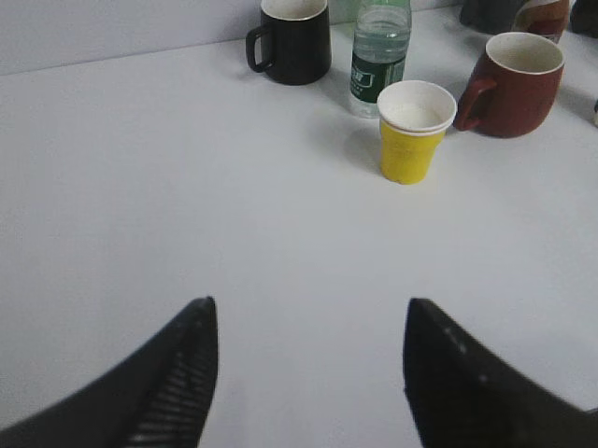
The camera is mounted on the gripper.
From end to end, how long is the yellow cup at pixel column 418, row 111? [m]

Approximately 0.097m.

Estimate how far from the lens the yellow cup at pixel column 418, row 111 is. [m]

Looks like 0.451m.

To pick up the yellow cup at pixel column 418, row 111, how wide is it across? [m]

My estimate is 0.057m.

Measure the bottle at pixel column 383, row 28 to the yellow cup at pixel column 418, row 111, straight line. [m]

That's roughly 0.093m.

